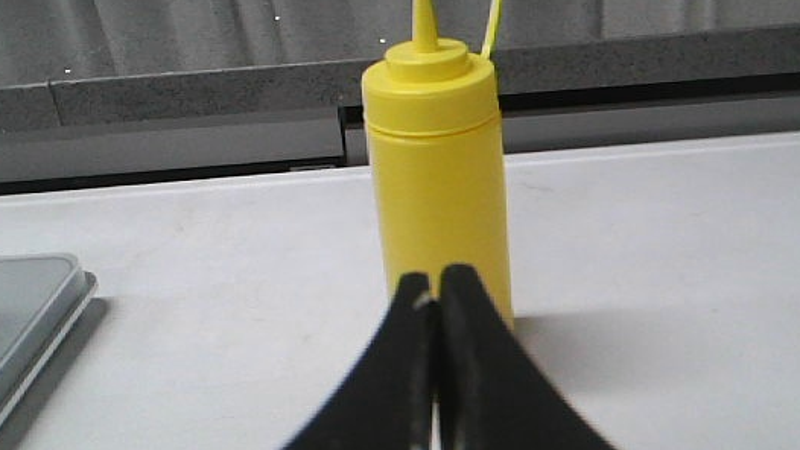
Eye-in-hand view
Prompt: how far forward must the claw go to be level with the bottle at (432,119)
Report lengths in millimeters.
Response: 196mm

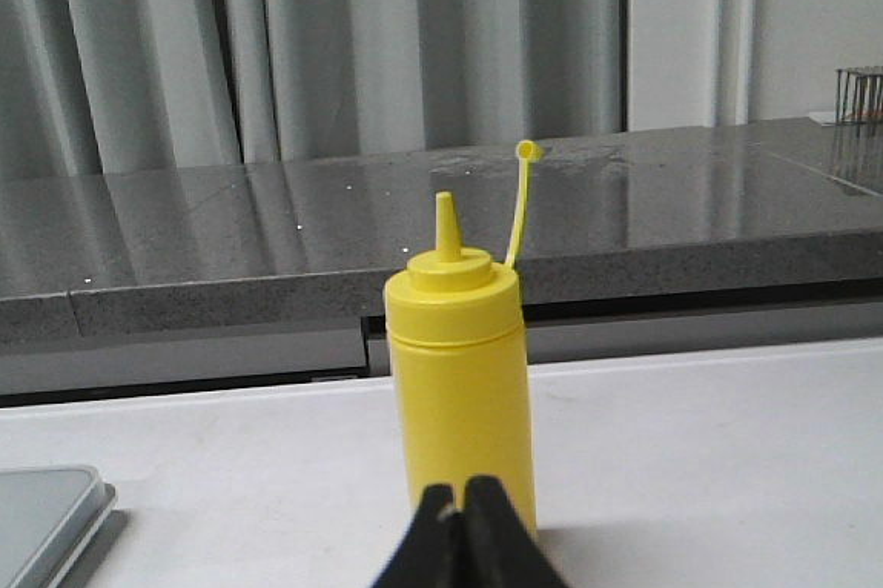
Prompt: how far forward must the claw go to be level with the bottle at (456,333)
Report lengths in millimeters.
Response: 195mm

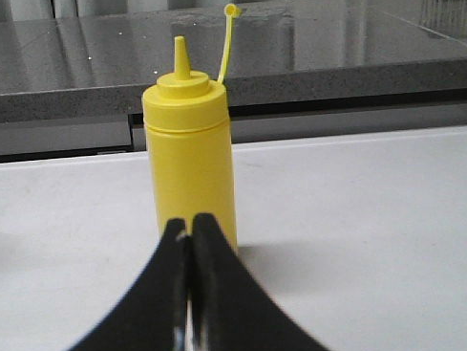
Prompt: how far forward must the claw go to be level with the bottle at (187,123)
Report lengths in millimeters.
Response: 195mm

